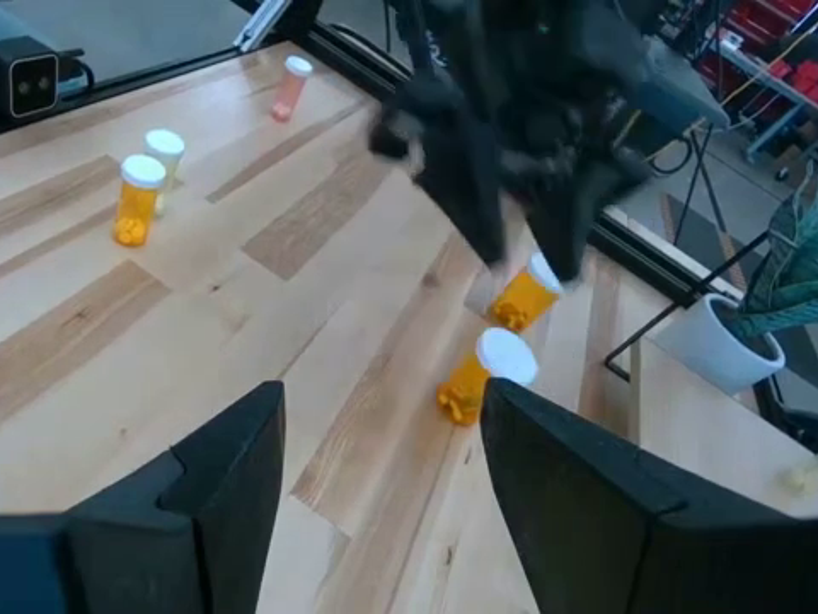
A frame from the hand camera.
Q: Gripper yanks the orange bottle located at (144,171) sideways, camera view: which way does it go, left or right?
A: right
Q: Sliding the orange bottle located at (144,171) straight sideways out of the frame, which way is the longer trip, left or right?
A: right
